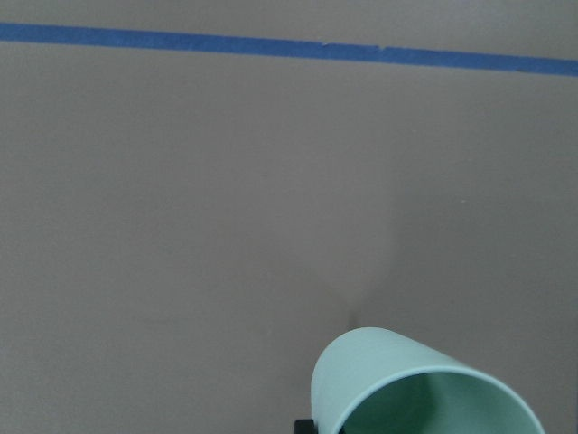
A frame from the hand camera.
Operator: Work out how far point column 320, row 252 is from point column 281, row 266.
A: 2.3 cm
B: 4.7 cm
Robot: A
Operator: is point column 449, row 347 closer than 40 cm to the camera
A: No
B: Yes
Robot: B
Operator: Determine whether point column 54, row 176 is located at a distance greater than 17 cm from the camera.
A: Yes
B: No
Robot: A
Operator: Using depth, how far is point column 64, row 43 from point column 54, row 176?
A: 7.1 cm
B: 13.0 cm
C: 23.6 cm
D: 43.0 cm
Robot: A
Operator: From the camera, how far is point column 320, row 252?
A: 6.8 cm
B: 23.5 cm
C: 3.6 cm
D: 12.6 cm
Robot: B
